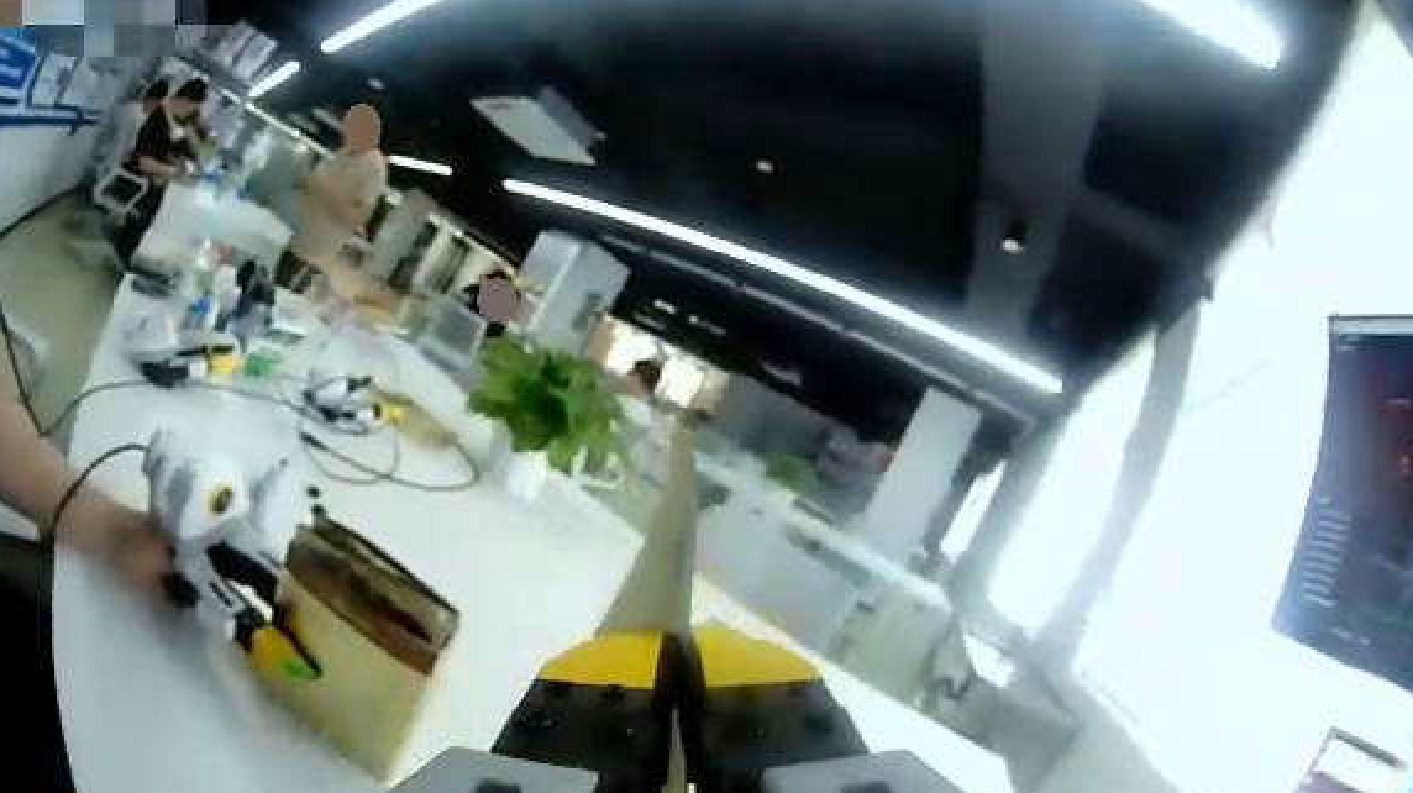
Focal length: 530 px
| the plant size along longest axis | 0.323 m |
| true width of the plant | 0.201 m |
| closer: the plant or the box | The box |
